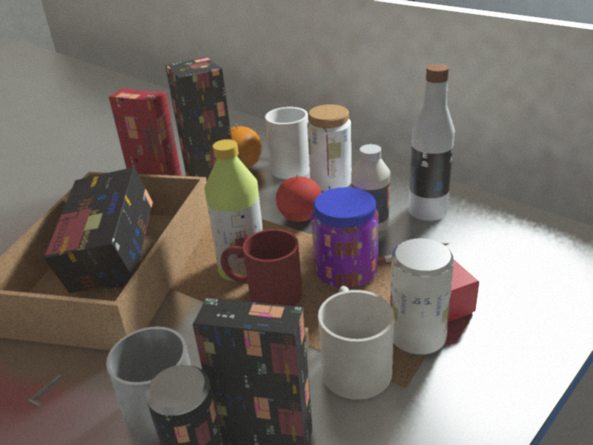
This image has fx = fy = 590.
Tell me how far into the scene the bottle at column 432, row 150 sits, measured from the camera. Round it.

It's 0.84 metres away.

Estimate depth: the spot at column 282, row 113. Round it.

Depth: 1.05 metres.

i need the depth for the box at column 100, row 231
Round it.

0.76 metres, roughly.

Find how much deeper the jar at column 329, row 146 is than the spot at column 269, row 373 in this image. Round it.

It's 0.43 metres deeper.

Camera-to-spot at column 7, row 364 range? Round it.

Approximately 0.71 metres.

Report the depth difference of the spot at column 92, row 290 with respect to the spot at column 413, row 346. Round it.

Around 0.14 metres deeper.

